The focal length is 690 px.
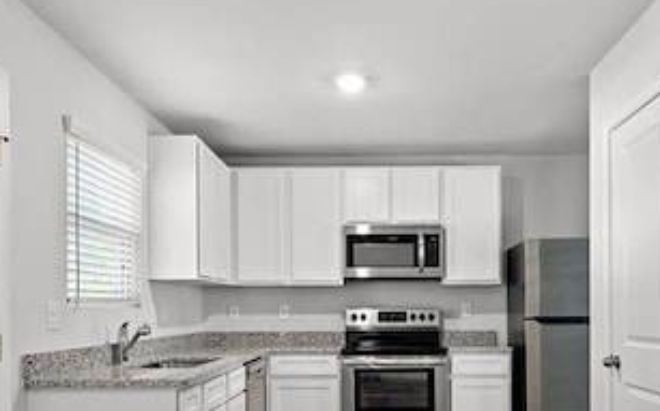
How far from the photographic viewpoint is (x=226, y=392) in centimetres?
379

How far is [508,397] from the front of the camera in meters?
4.86

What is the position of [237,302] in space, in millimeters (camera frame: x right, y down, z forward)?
(-761, 815, 5717)

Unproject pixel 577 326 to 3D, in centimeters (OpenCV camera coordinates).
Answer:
(174, 85, 469)

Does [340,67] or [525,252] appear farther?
[525,252]

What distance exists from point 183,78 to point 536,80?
197 centimetres

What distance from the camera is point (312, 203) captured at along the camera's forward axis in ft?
17.8

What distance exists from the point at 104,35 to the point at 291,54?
34.5 inches

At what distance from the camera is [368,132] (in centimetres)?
507

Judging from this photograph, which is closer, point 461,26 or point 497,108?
point 461,26

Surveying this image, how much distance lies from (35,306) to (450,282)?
3.23 meters

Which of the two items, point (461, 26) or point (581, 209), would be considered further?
point (581, 209)

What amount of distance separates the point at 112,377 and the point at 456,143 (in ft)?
10.9

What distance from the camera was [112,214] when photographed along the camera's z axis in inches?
154

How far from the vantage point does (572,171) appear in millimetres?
5712

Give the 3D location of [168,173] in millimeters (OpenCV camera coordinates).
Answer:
(-1038, -196, 4575)

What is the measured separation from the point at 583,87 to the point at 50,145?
288 centimetres

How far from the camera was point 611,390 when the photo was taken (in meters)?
3.17

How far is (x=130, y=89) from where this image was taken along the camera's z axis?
415 centimetres

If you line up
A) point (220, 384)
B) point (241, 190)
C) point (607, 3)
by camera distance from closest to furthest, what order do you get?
1. point (607, 3)
2. point (220, 384)
3. point (241, 190)

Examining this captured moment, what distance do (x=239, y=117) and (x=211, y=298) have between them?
173 centimetres

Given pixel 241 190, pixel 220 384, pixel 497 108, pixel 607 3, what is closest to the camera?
pixel 607 3

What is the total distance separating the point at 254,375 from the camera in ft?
15.1
